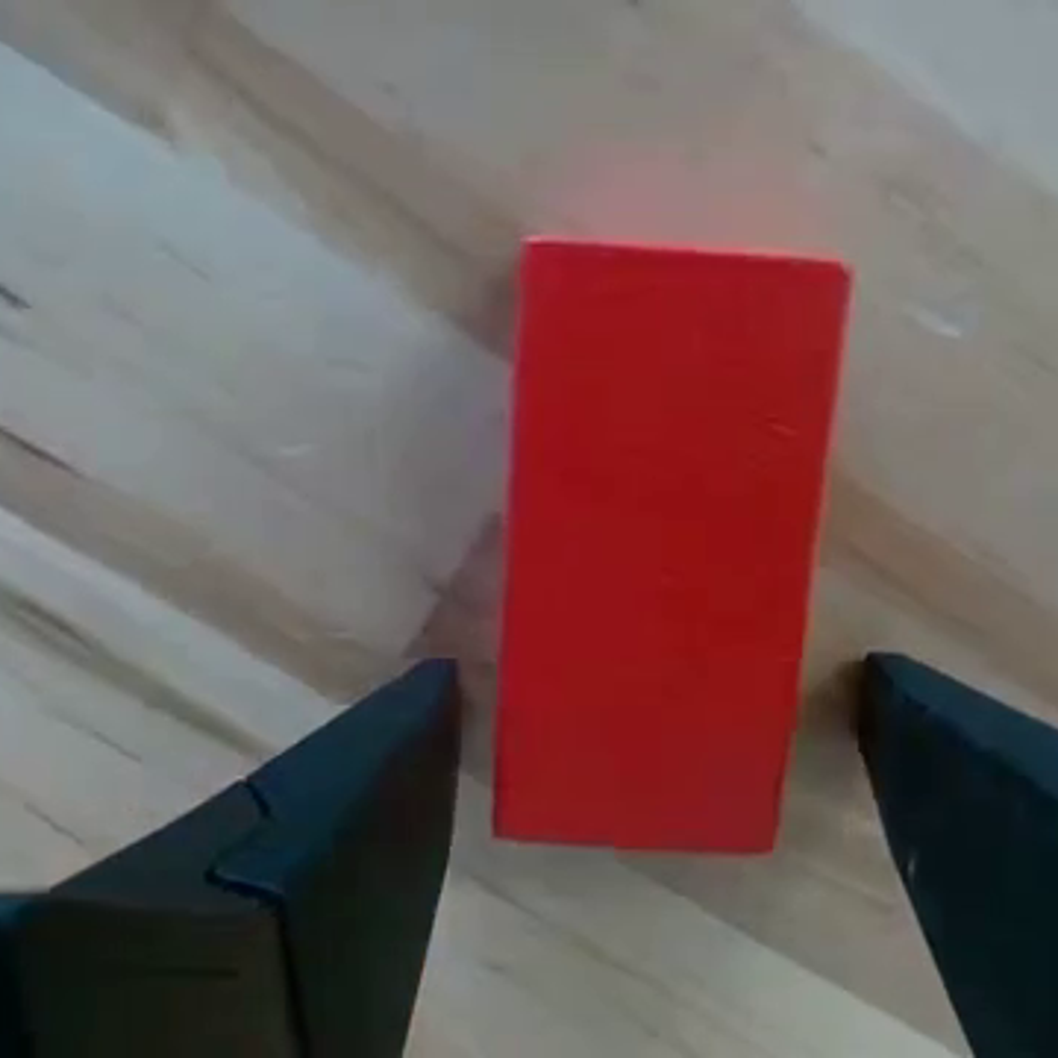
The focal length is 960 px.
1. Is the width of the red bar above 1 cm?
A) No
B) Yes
B
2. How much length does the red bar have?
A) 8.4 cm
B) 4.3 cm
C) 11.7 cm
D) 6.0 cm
D
